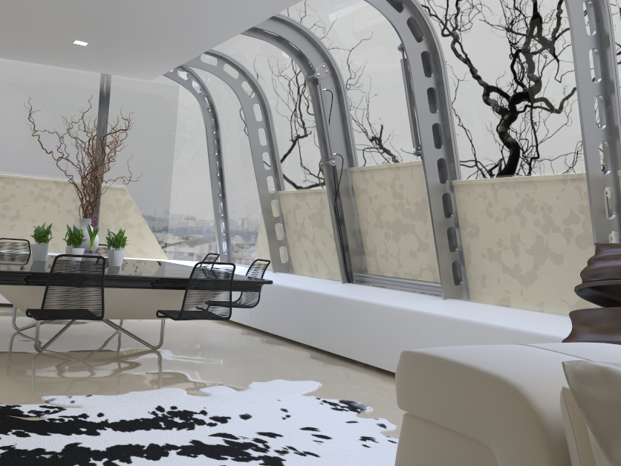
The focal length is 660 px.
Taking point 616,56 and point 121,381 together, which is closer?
point 616,56

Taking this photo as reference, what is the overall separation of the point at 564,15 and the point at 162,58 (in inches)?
161

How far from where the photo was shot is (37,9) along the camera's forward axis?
5.63m

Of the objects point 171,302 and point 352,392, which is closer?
point 352,392

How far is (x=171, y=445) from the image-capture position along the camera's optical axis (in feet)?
11.3

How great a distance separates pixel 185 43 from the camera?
625cm

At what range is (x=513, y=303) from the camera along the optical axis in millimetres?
5244

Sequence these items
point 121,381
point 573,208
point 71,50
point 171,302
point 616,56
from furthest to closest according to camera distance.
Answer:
point 71,50 > point 171,302 > point 121,381 > point 573,208 > point 616,56

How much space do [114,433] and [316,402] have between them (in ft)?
4.86

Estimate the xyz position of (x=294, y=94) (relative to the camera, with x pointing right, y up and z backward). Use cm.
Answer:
(-18, 156, -747)

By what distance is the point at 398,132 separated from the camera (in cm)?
610

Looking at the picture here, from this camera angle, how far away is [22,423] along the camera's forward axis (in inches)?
144

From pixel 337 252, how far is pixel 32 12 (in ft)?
11.7

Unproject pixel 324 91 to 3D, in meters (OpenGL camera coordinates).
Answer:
(0.14, 1.41, -6.56)

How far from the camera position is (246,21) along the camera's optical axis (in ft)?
17.9

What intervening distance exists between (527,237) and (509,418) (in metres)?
3.78

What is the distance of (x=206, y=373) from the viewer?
5.37m

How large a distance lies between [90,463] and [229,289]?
89.9 inches

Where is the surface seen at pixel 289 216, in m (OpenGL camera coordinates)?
(-0.26, 0.20, -8.06)

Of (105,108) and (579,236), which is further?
(105,108)

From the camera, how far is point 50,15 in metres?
5.76

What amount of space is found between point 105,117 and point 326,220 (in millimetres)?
3648

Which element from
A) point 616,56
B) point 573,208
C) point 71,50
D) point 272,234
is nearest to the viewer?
point 616,56
